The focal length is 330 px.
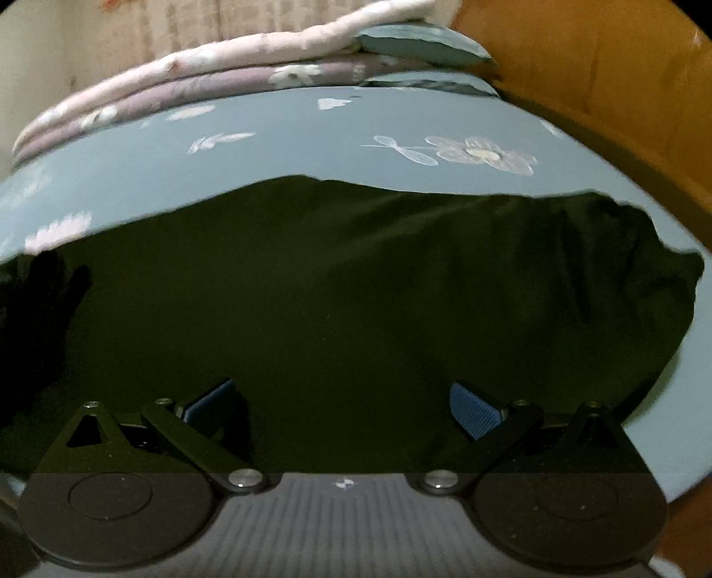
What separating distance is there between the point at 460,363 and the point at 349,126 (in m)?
0.449

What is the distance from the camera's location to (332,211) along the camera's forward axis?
246 mm

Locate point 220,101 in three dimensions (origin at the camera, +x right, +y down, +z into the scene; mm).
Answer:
(-358, -582, 774)

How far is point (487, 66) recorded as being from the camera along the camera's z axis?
0.799 meters

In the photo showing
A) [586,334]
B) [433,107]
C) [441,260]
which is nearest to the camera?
[586,334]

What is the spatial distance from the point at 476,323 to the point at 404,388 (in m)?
0.057

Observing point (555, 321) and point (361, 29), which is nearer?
point (555, 321)

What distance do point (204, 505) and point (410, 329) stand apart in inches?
5.56

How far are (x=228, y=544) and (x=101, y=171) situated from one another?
2.069ft

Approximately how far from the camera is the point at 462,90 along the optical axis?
0.818 m

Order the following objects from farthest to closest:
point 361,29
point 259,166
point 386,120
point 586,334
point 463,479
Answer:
point 361,29
point 386,120
point 259,166
point 586,334
point 463,479

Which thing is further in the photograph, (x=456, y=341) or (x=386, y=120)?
(x=386, y=120)

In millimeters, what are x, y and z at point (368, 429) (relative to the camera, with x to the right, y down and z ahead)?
(10, 54, 136)

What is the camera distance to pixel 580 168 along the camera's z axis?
0.391 metres

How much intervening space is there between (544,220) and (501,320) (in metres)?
0.097

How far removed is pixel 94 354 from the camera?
16.0 cm

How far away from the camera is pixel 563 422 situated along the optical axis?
0.080 metres

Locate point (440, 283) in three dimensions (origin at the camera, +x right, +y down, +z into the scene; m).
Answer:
(0.056, -0.012, 0.189)

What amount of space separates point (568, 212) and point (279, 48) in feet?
3.299

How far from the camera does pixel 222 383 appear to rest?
0.400ft

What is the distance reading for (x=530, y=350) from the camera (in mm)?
157

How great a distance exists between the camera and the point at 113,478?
47mm
